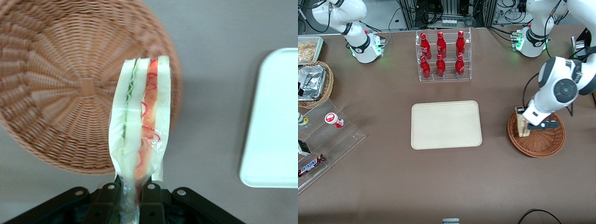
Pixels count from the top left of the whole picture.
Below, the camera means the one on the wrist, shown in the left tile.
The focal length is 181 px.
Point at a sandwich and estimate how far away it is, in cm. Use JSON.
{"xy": [140, 119], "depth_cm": 13.0}
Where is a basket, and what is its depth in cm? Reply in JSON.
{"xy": [69, 84], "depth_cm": 30.1}
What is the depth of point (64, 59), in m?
0.288
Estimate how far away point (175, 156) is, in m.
0.360
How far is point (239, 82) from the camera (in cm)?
30.7
